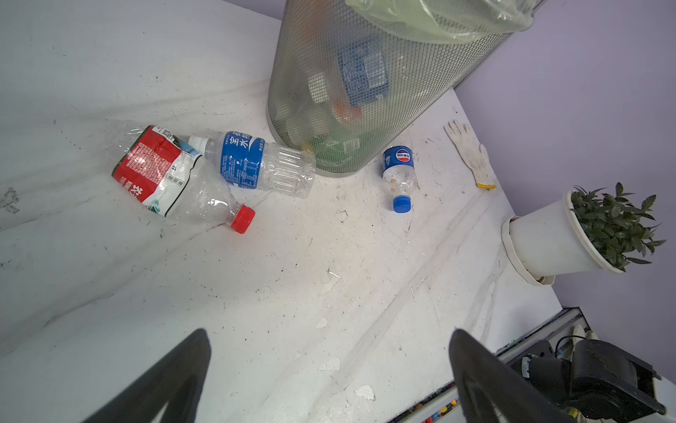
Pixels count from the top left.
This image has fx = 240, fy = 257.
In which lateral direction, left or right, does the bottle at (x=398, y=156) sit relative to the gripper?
right

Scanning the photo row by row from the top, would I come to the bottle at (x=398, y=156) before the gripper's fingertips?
yes

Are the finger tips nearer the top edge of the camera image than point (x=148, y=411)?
yes

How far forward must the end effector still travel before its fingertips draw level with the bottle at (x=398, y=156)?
36.8 cm

